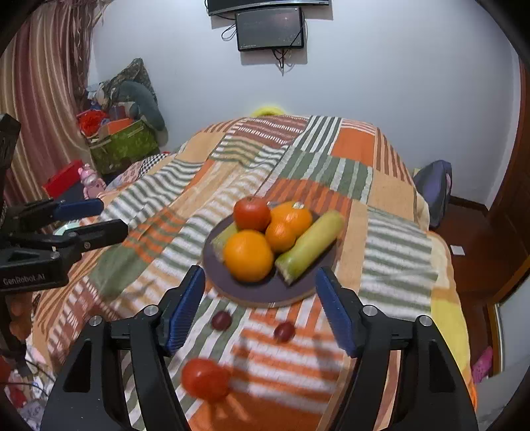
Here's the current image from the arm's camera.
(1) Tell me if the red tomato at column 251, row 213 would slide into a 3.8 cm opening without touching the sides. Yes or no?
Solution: no
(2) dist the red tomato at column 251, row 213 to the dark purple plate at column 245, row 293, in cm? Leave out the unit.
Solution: 10.0
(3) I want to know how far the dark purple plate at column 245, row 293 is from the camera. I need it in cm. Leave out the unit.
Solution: 23.9
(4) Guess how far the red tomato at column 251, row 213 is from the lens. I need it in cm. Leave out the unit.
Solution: 26.0
